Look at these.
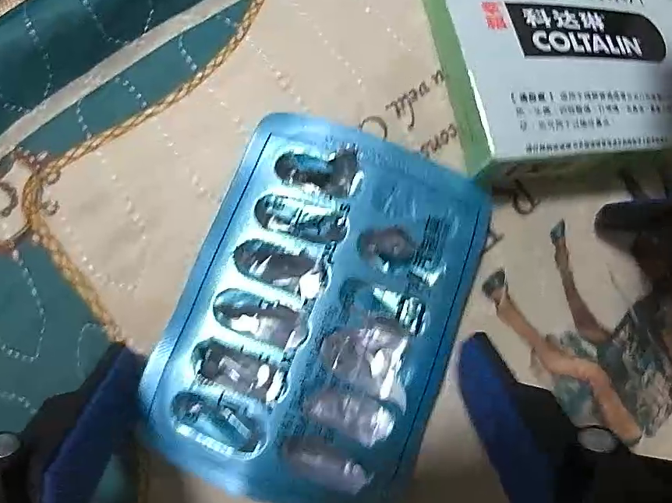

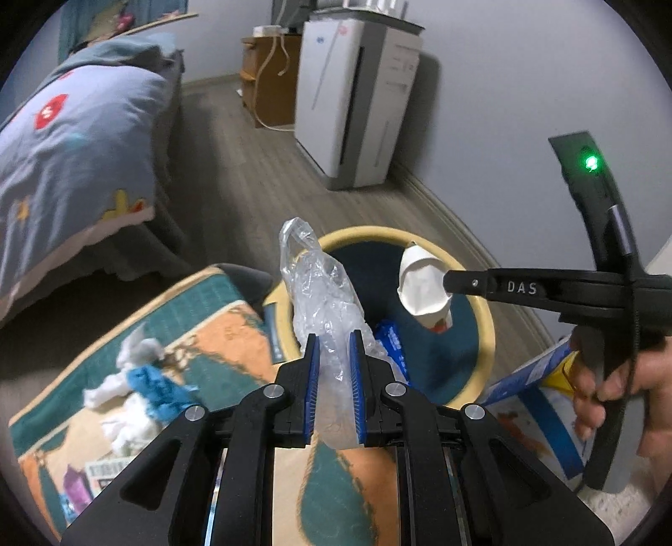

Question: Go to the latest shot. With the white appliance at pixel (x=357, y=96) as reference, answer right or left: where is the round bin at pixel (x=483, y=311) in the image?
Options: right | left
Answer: right

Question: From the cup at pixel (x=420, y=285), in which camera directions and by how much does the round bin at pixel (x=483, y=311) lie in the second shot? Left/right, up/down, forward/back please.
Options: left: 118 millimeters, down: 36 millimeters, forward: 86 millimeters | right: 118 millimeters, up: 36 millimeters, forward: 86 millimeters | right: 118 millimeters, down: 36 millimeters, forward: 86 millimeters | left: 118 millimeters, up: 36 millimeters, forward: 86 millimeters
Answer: right: 118 millimeters, down: 36 millimeters, forward: 86 millimeters

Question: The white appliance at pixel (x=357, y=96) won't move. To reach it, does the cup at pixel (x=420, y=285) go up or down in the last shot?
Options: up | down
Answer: up

